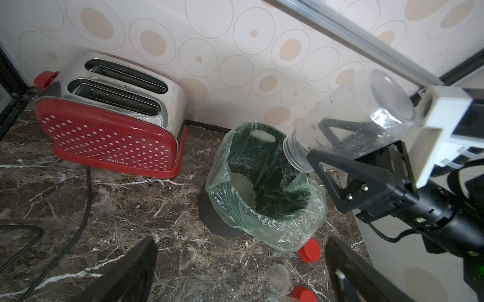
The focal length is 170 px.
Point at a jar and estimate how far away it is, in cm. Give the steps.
Location: (353, 117)
Endpoints: (325, 98), (367, 153)
Apparent span = √((367 − 325)² + (153 − 98)²) = 69 px
True span ≈ 6.9 cm
Depth = focal length × true span ÷ apparent span = 170 × 6.9 ÷ 69 = 17.0 cm
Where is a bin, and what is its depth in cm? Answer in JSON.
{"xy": [262, 224], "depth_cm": 26.5}
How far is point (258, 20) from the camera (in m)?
0.398
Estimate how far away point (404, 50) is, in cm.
48.8
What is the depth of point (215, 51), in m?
0.450
